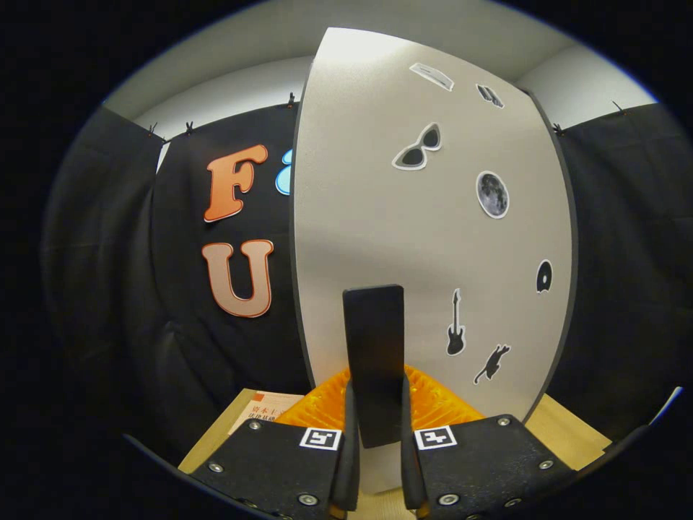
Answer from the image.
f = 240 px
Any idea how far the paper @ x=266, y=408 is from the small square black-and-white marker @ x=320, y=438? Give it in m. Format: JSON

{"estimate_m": 0.570}

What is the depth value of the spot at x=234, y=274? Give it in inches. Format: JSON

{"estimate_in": 28.3}

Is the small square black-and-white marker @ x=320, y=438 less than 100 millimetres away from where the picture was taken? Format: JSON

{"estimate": true}

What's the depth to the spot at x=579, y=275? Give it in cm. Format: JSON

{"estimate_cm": 66.1}

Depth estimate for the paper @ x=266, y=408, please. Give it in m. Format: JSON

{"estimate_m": 0.462}

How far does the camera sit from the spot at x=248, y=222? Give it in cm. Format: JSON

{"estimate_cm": 71.6}

